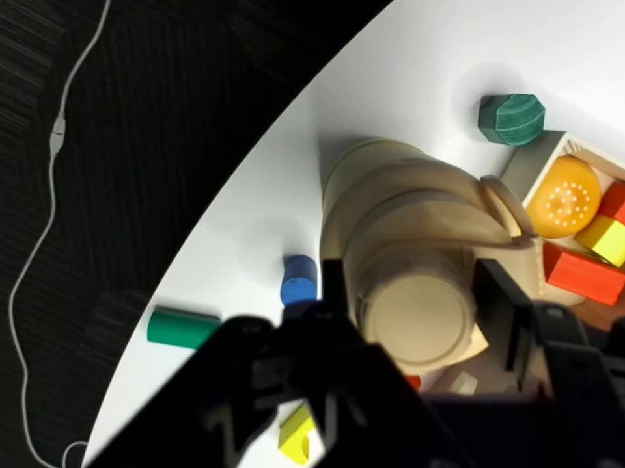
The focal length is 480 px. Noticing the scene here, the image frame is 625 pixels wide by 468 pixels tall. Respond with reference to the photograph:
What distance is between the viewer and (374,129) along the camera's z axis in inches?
15.86

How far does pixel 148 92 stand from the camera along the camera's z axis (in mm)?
1141

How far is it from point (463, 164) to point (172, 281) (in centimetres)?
27.8

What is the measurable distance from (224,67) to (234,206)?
31.90 inches

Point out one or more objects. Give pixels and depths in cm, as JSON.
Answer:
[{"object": "green cylinder", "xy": [181, 327], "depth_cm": 42.4}, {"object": "blue cylinder", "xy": [299, 279], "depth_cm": 37.4}, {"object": "green block", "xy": [512, 119], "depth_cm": 36.1}]

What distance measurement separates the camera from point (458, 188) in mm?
211

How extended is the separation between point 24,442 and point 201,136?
1.028m

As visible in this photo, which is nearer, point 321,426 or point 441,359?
point 321,426

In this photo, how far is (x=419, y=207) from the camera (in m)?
0.187

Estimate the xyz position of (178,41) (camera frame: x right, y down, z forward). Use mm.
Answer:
(-310, -447, 1114)

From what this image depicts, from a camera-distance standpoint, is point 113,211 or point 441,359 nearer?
point 441,359

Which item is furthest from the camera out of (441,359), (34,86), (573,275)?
(34,86)

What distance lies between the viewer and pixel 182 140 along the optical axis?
3.839 ft

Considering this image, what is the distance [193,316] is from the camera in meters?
0.433

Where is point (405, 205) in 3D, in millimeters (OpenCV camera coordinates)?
(37, -11, 188)

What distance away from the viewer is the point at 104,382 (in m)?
1.335

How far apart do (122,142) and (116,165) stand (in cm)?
6.0

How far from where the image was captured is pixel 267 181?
41.4 centimetres
